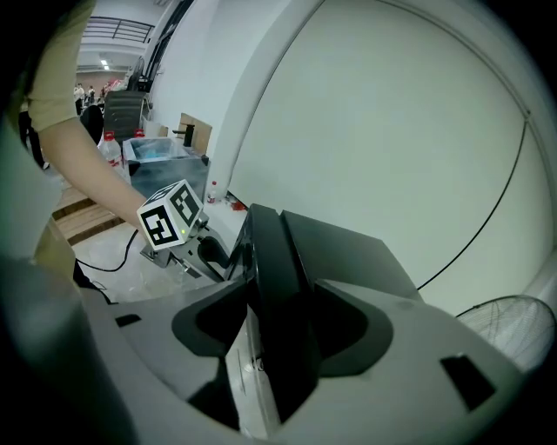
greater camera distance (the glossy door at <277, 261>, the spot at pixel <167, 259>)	spot at pixel <167, 259>
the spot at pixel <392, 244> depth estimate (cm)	66.7
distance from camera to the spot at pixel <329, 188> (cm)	76.7
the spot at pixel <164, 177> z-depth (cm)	61.3
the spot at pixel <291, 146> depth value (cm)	79.0
